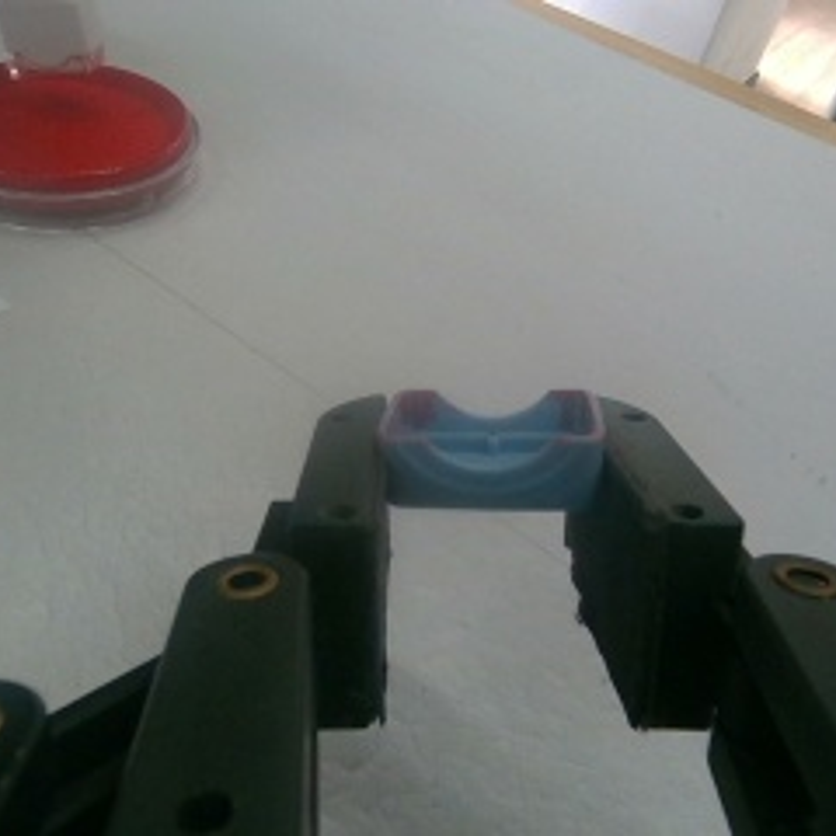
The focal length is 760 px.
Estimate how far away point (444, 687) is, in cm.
13.6
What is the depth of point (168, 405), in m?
0.171
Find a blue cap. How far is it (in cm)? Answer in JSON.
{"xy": [489, 461], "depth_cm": 7.8}
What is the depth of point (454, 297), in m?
0.217
